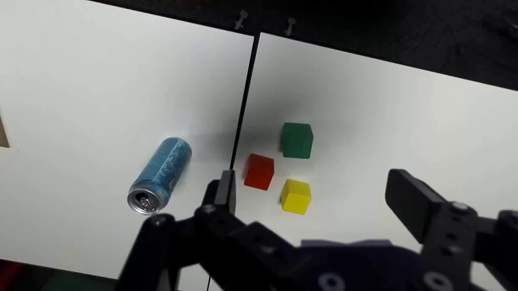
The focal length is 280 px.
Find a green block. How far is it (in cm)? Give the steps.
Location: (297, 133)
Endpoints: (295, 158), (298, 123)
Span in the image = sqrt((298 - 295)^2 + (158 - 123)^2) = 35 px
Physical span: about 6.6 cm
Depth = focal length * physical span / span in the image = 280 * 6.6 / 35 = 52.8 cm
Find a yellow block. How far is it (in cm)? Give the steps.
Location: (296, 197)
Endpoints: (292, 212), (299, 181)
Span in the image = sqrt((299 - 292)^2 + (212 - 181)^2) = 32 px
Physical span: about 6.6 cm
Depth = focal length * physical span / span in the image = 280 * 6.6 / 32 = 57.8 cm
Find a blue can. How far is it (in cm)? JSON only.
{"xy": [151, 188], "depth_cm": 42.7}
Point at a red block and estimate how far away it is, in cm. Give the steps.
Location: (260, 173)
Endpoints: (255, 187), (263, 156)
Span in the image = sqrt((263 - 255)^2 + (187 - 156)^2) = 32 px
Physical span: about 6.5 cm
Depth = focal length * physical span / span in the image = 280 * 6.5 / 32 = 56.9 cm
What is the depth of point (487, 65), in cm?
135.6
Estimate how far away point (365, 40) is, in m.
1.33
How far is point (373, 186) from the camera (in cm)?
59.9
